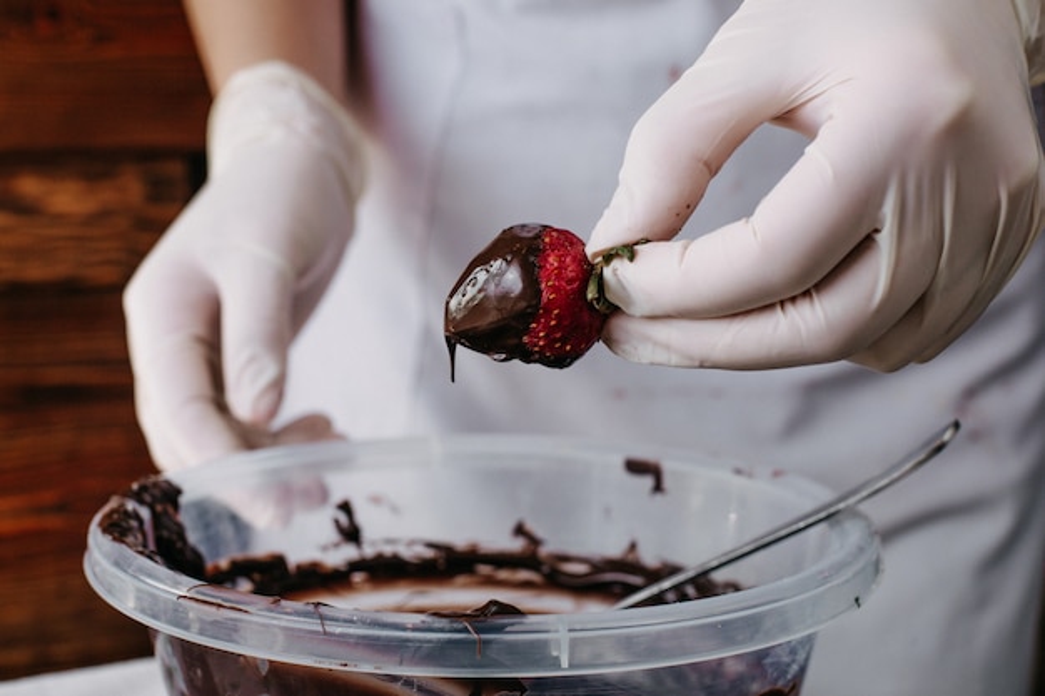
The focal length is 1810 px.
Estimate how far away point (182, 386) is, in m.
0.669
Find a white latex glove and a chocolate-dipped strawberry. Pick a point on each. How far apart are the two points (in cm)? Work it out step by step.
White latex glove: at (244, 269), depth ≈ 68.5 cm
Chocolate-dipped strawberry: at (530, 299), depth ≈ 48.4 cm
Gap across the image ≈ 10.9 cm
Depth gap = 68.5 − 48.4 = 20.1 cm
Straight-line distance = √(gap across the image² + depth gap²) = √(10.9² + 20.1²) = 22.9 cm
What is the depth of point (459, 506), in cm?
61.3
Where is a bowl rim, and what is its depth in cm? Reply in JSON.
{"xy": [518, 635], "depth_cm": 44.7}
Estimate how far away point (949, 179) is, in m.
0.483
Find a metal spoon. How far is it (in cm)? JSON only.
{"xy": [800, 521], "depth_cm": 52.3}
